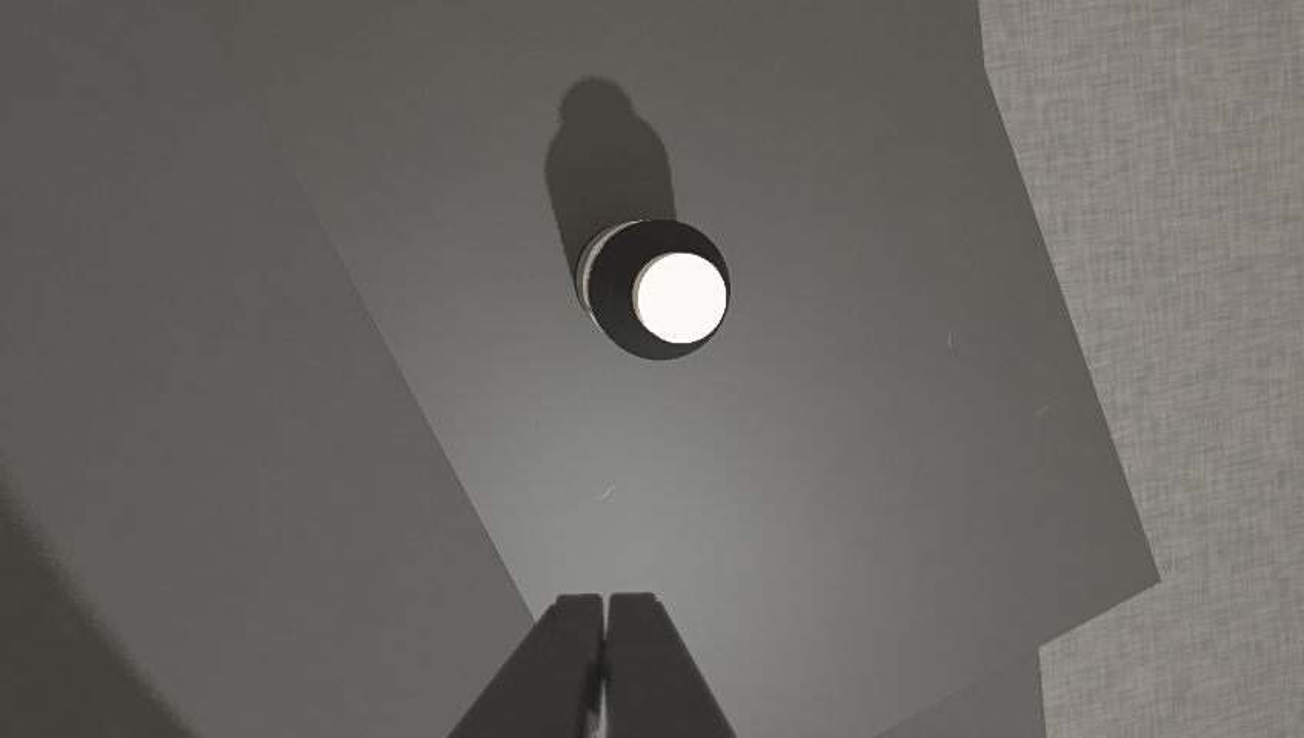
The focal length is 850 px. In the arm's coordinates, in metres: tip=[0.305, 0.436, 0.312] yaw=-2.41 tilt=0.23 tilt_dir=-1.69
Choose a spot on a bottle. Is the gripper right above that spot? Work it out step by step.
Bottle: pixel (654, 286)
Spot straight below the gripper: (540, 360)
Gap right in the picture ≈ 0.035 m
Gap up in the picture ≈ 0.042 m
Picture right, in the arm's axes = (cos(yaw), sin(yaw)) = (cos(-2.41), sin(-2.41)) = (-0.744, -0.668)
Picture up, in the arm's axes = (-sin(yaw), cos(yaw)) = (0.668, -0.744)
Move = gap right × picture right + gap up × picture up = 0.035 × (-0.744, -0.668) + 0.042 × (0.668, -0.744) = (0.002, -0.055) m
Target = tip + move = (0.305, 0.436) + (0.002, -0.055) = (0.307, 0.381) m
Distance to move = √(0.002² + (-0.055)²) = 0.055 m
Lined up (within 0.02 m)? 0.055 ≥ 0.02, so no
